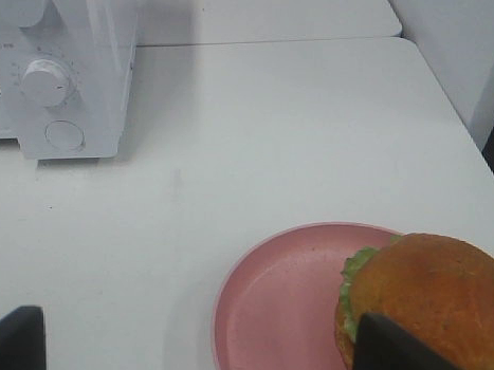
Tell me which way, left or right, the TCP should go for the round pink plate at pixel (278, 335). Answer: right
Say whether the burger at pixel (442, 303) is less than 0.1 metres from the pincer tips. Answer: No
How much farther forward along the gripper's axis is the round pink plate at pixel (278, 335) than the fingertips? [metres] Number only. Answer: 0.232
